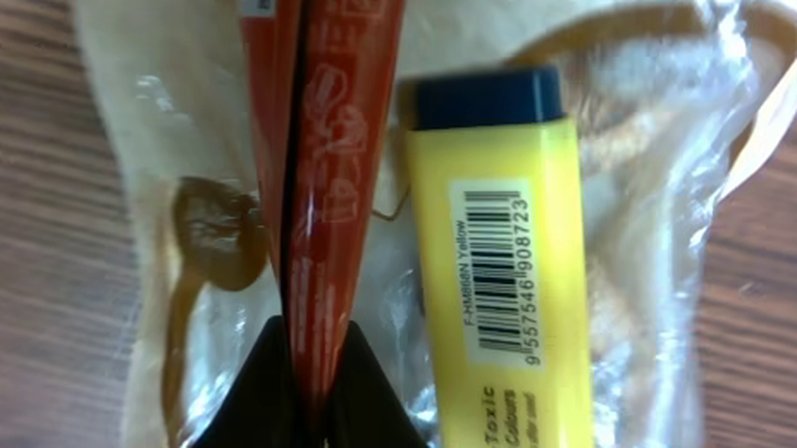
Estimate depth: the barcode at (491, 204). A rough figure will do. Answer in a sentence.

The barcode at (491, 204) sits 3 inches from the camera.

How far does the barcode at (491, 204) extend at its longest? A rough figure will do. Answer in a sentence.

The longest visible dimension of the barcode at (491, 204) is 1 inch.

